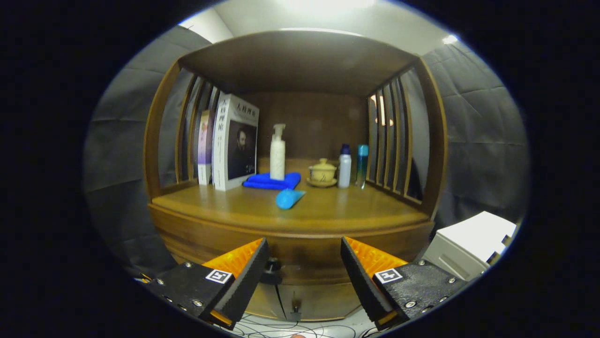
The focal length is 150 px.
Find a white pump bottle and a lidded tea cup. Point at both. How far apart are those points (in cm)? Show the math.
White pump bottle: pixel (278, 152), depth: about 41.8 cm
Lidded tea cup: pixel (322, 172), depth: about 40.3 cm
Offset in the image plane: about 13.7 cm
Depth offset = 41.8 - 40.3 = 1.5 cm
Straight-line distance = sqrt(offset in the image plane^2 + depth offset^2) = sqrt(13.7^2 + 1.5^2) = 13.8 cm
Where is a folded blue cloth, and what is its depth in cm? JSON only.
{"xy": [272, 181], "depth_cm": 38.5}
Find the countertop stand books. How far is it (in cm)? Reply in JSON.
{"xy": [232, 143], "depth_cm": 34.0}
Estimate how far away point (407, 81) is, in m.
0.237
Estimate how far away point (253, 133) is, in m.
0.442
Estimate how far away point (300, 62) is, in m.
0.273
